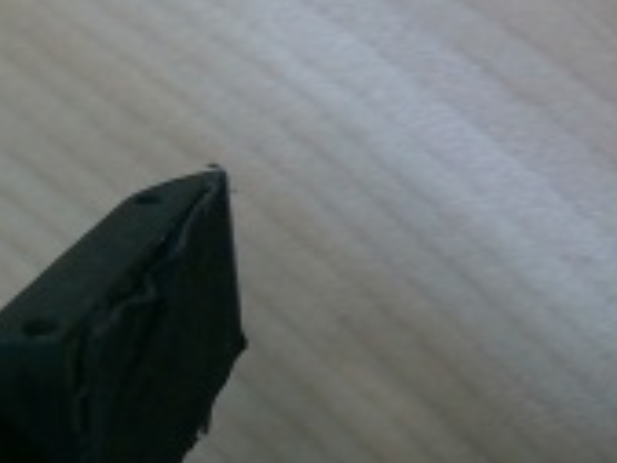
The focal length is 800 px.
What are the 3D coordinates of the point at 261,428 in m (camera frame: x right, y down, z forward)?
(-0.006, 0.028, 0.121)

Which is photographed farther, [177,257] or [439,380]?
[439,380]

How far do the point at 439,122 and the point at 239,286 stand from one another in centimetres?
3.9

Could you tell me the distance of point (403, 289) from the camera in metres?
0.119

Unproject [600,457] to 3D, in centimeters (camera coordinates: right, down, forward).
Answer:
(4.2, 3.3, 11.2)

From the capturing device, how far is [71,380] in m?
0.067

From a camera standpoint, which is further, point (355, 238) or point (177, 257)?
point (355, 238)

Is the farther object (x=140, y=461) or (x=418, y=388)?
(x=418, y=388)

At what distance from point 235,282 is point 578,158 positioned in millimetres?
54

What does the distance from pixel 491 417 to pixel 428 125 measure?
0.045 m

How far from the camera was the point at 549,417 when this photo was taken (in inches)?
4.47

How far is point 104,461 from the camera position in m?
0.070

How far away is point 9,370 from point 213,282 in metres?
0.028

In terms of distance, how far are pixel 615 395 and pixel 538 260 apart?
23 mm

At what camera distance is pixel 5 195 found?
5.15 inches

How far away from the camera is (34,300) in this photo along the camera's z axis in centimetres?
7.2

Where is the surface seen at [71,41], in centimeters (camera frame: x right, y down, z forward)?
(-3.6, -3.0, 13.2)

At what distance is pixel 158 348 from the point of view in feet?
0.261

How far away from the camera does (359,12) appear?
0.411ft

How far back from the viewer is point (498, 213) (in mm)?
118
